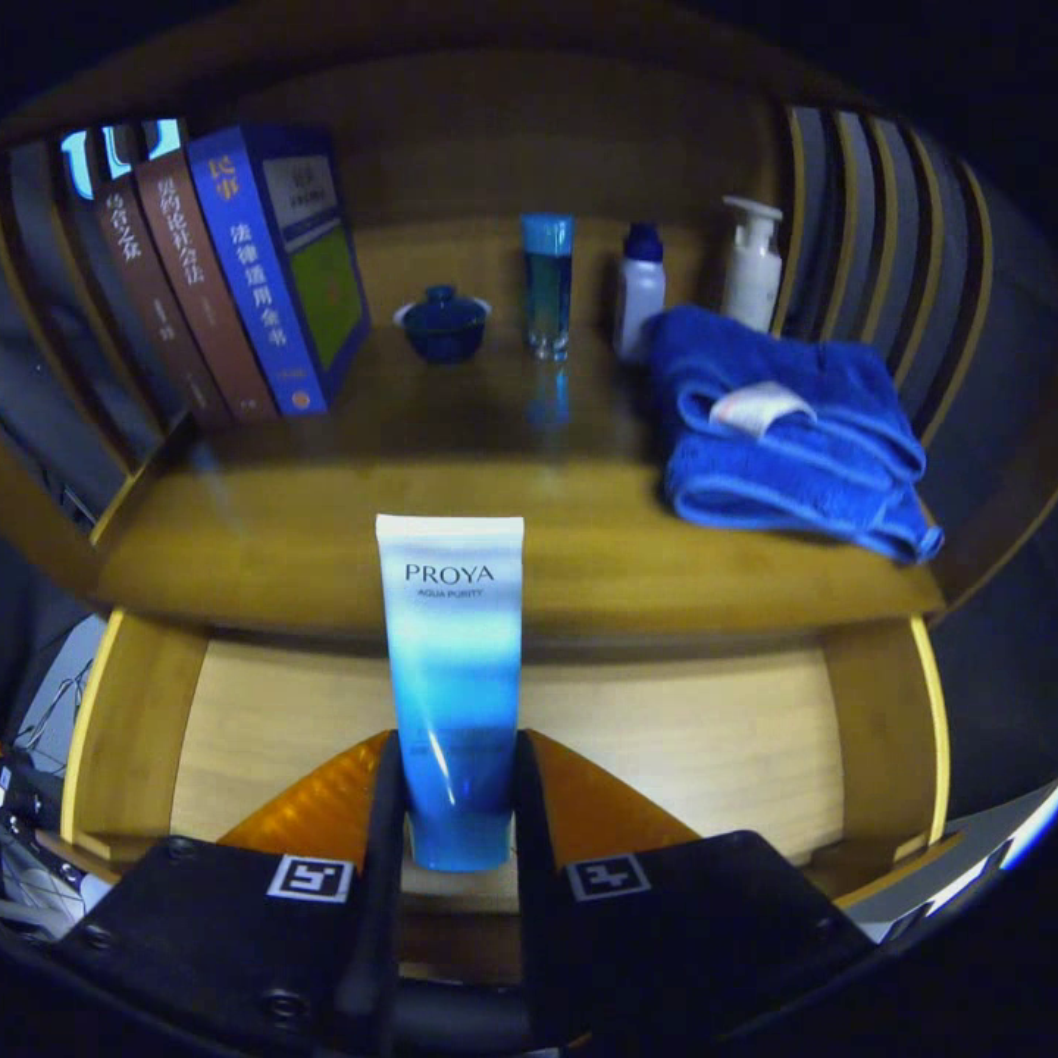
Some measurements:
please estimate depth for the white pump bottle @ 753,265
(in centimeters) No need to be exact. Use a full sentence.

The white pump bottle @ 753,265 has a depth from the camera of 24 centimeters.

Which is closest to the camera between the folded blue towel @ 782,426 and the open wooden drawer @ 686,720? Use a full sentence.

In the depth comparison of the folded blue towel @ 782,426 and the open wooden drawer @ 686,720, the closer one is the folded blue towel.

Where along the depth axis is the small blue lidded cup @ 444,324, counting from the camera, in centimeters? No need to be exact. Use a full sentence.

The small blue lidded cup @ 444,324 appears at a camera distance of 31 centimeters.

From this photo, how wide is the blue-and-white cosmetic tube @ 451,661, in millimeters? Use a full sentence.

Edge to edge, the blue-and-white cosmetic tube @ 451,661 spans 36 millimeters.

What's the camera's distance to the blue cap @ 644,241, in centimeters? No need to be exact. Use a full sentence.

The depth of the blue cap @ 644,241 is 24 centimeters.

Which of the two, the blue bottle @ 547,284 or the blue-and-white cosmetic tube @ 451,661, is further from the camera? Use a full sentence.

Measured from the camera, the farther of the blue bottle @ 547,284 and the blue-and-white cosmetic tube @ 451,661 is the blue bottle.

